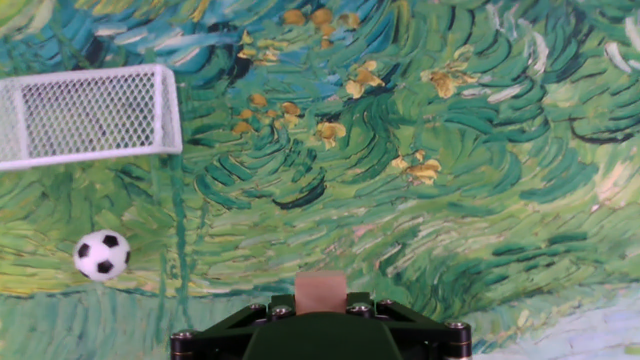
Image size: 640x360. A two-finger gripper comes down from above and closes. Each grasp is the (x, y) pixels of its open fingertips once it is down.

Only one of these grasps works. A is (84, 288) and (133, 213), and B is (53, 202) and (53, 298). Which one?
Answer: A

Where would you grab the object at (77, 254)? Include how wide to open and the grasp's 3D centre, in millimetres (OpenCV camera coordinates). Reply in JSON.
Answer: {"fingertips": [[97, 215], [124, 288]], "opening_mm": 56, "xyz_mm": [-153, 47, 327]}

